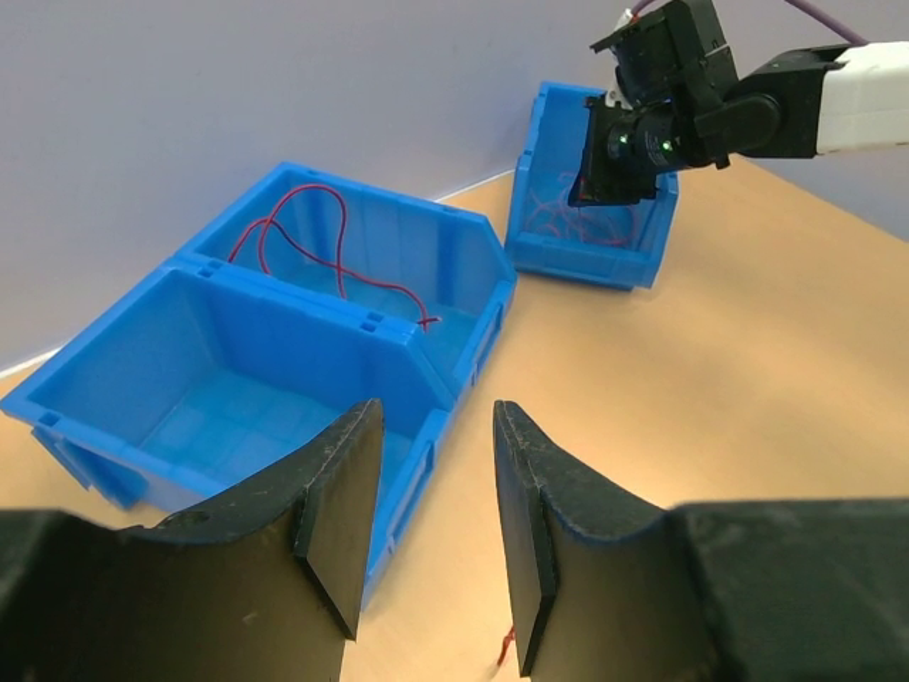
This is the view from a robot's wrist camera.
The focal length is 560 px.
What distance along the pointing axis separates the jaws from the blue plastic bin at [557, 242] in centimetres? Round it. Estimated 35 centimetres.
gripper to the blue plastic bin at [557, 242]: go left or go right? My answer: right.
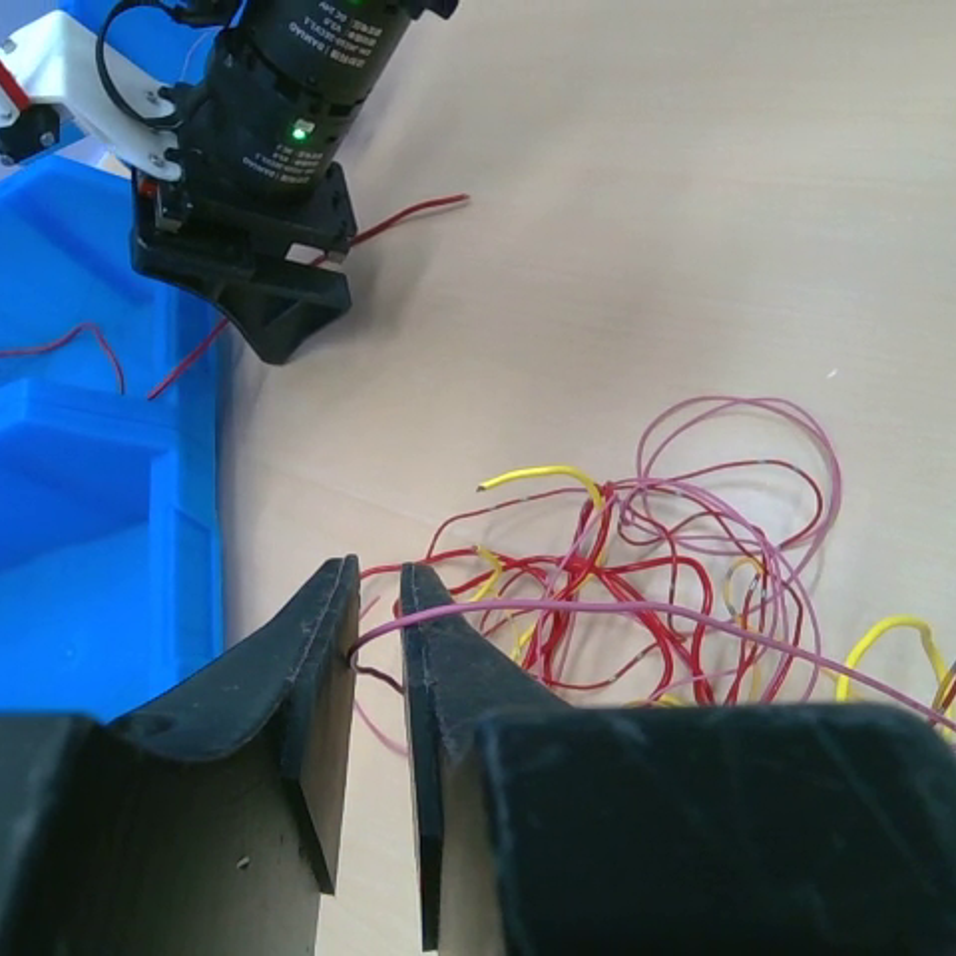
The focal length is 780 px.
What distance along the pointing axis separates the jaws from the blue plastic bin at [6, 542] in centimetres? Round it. Estimated 17 centimetres.
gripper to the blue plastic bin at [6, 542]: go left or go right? My answer: left.
